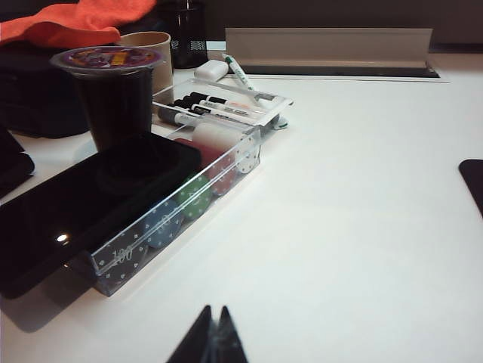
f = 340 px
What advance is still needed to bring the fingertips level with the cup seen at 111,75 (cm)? Roughly 21.8 cm
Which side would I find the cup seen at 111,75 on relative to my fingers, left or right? Left
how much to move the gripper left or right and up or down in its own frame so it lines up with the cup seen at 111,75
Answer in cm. Left: 10.3 cm, up: 2.0 cm
